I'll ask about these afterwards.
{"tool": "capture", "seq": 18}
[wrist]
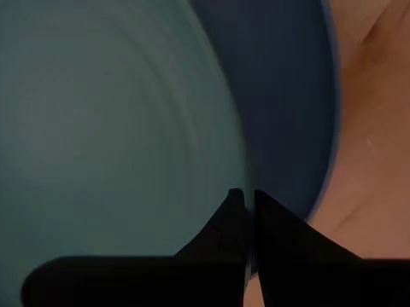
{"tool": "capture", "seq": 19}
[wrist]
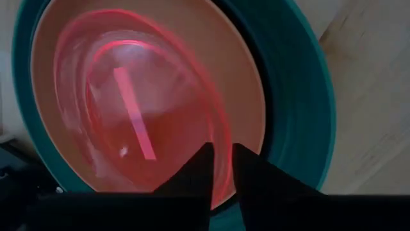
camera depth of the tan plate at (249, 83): 12.5cm
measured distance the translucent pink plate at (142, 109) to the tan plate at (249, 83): 8.5cm
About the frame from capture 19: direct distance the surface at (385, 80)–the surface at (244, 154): 12.5cm
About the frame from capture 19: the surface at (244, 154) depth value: 9.0cm
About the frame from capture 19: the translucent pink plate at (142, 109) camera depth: 16.1cm
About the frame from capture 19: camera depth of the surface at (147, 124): 16.3cm
